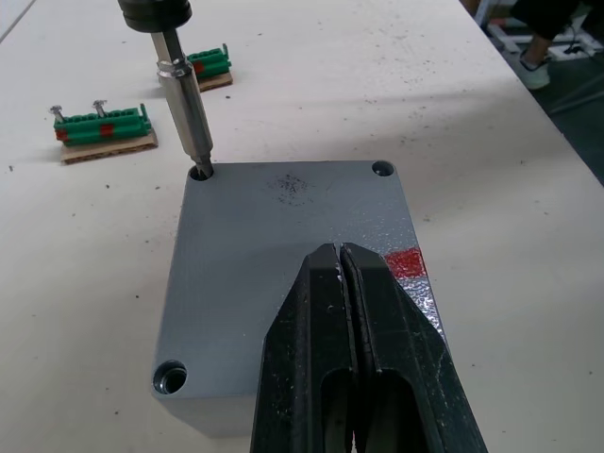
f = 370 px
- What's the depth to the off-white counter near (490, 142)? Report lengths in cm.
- It's about 22.9 cm away.
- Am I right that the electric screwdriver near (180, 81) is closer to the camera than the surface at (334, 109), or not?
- yes
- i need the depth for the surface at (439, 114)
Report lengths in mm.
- Approximately 244 mm.
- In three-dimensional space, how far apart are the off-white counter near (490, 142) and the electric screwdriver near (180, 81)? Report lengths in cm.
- Roughly 20.0 cm.
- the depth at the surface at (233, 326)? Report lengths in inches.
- Looks like 3.6 in.
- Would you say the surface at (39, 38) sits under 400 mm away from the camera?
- yes
